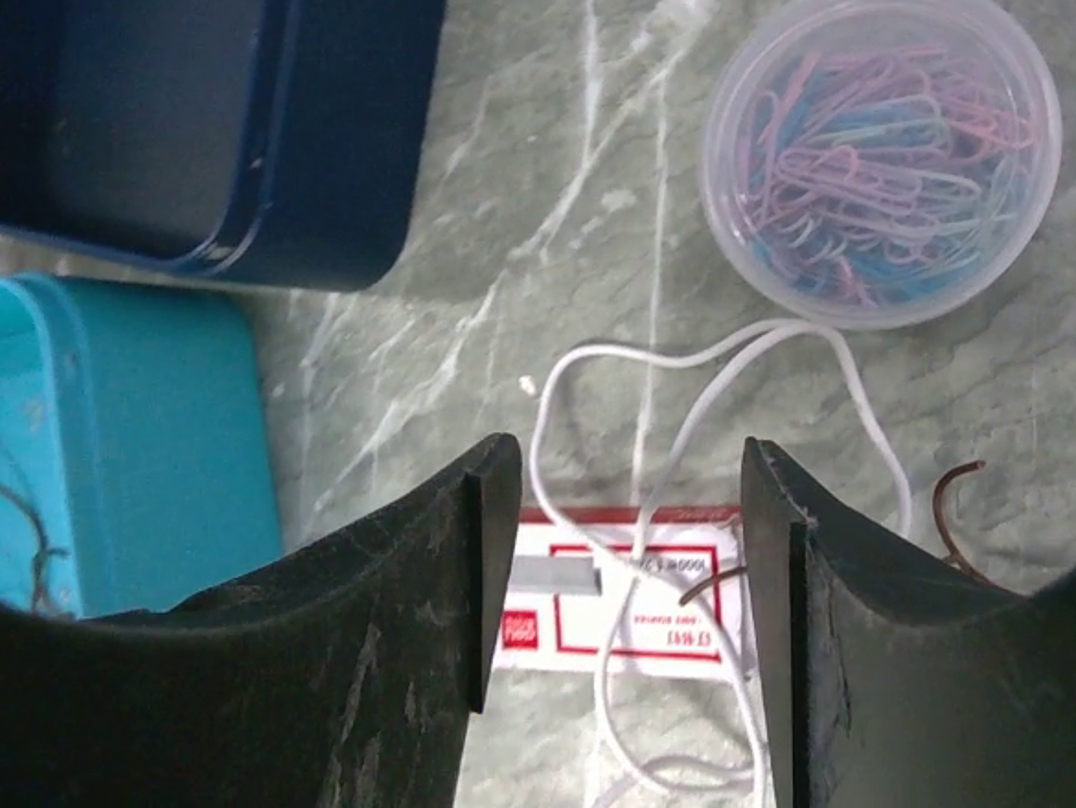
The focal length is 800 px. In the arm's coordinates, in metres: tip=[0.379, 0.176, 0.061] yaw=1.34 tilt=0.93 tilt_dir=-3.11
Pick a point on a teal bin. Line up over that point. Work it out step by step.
Teal bin: pixel (63, 404)
Spot straight below the gripper: (707, 441)
Error right in the picture ≈ -0.143 m
Error up in the picture ≈ 0.009 m
Picture right, in the arm's axes = (cos(yaw), sin(yaw)) = (cos(1.34), sin(1.34)) = (0.229, 0.973)
Picture up, in the arm's axes = (-sin(yaw), cos(yaw)) = (-0.973, 0.229)
Move = error right × picture right + error up × picture up = -0.143 × (0.229, 0.973) + 0.009 × (-0.973, 0.229) = (-0.042, -0.137) m
Goal = tip + move = (0.379, 0.176) + (-0.042, -0.137) = (0.337, 0.039) m
Length of the move = √((-0.042)² + (-0.137)²) = 0.143 m
Lined up already (within 0.02 m)? 0.143 ≥ 0.02, so no
